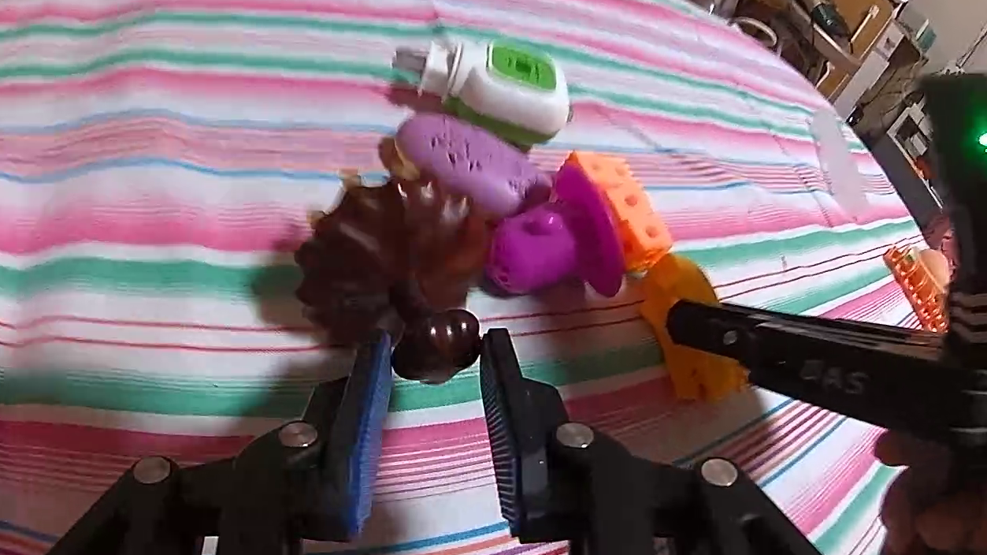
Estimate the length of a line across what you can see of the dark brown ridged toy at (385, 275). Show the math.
Physical size ≈ 5.5 cm
Endpoints: (301, 268), (475, 283)
Apparent size = √((475 − 301)² + (283 − 268)²) = 175 px
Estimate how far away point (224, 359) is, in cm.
14.5
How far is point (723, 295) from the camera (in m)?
0.23
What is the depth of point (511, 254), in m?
0.18
